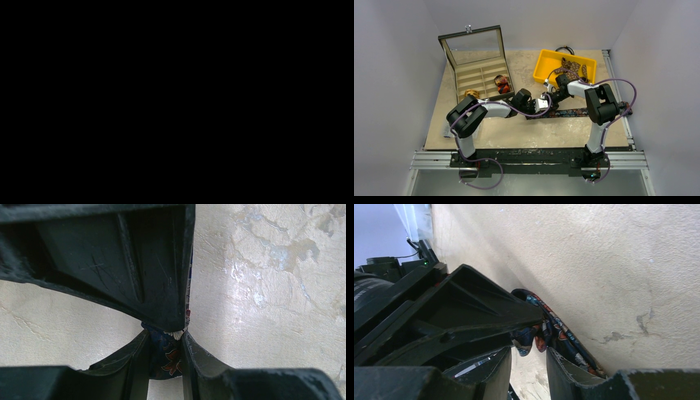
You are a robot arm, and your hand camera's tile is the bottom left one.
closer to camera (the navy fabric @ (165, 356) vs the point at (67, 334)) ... The navy fabric @ (165, 356)
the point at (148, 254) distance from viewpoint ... 8 cm
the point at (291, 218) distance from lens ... 17 cm
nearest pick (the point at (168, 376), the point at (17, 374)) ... The point at (17, 374)
